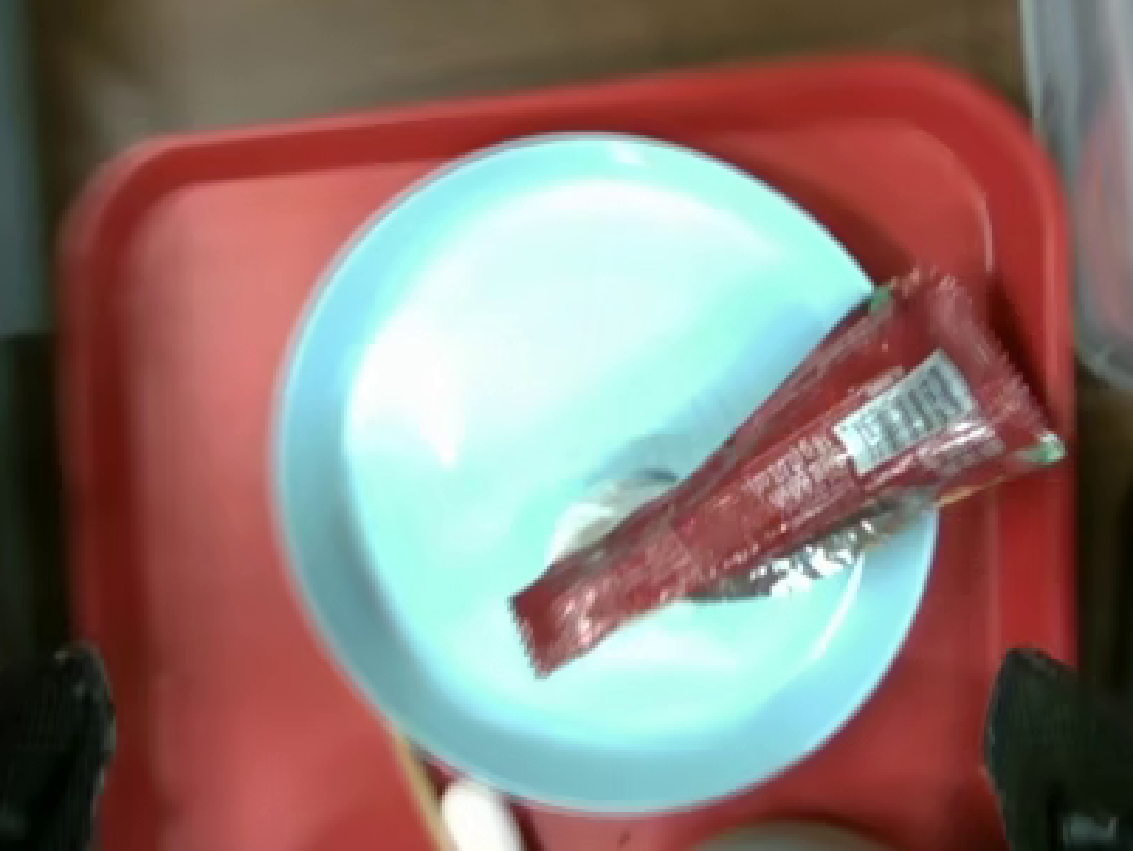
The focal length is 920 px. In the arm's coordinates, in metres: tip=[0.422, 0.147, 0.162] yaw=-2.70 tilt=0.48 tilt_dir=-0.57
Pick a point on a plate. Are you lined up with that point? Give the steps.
Plate: pixel (565, 314)
Spot straight below the gripper: (694, 488)
Offset right in the image ≈ -0.042 m
Offset up in the image ≈ 0.043 m
Image right, in the arm's axes = (cos(yaw), sin(yaw)) = (cos(-2.70), sin(-2.70)) = (-0.904, -0.427)
Image up, in the arm's axes = (-sin(yaw), cos(yaw)) = (0.427, -0.904)
Move = offset right × image right + offset up × image up = -0.042 × (-0.904, -0.427) + 0.043 × (0.427, -0.904) = (0.056, -0.021) m
New position = tip + move = (0.422, 0.147) + (0.056, -0.021) = (0.478, 0.126) m
Length of the move = √(0.056² + (-0.021)²) = 0.060 m
Lined up (within 0.02 m)? 0.060 ≥ 0.02, so no
